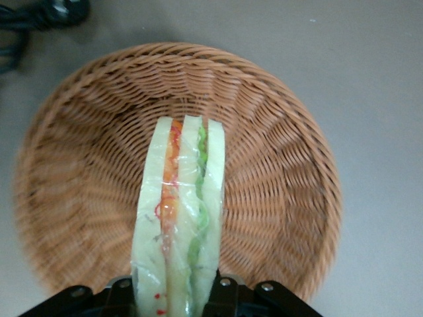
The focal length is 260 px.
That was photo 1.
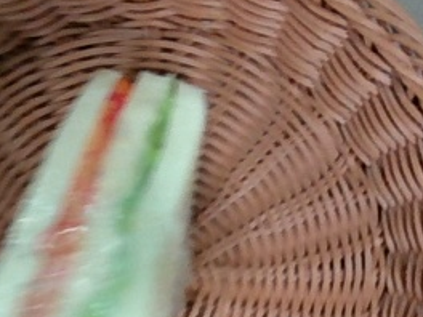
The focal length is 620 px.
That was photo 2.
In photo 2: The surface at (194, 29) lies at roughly 258 millimetres from the camera.
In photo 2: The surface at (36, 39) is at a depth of 259 millimetres.
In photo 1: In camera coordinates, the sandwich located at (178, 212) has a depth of 116 millimetres.
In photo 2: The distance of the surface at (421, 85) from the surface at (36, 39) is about 152 millimetres.
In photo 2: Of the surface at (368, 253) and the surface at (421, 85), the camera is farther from the surface at (368, 253).
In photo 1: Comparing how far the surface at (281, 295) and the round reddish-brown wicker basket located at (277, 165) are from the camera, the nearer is the surface at (281, 295).
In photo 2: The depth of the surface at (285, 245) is 265 millimetres.
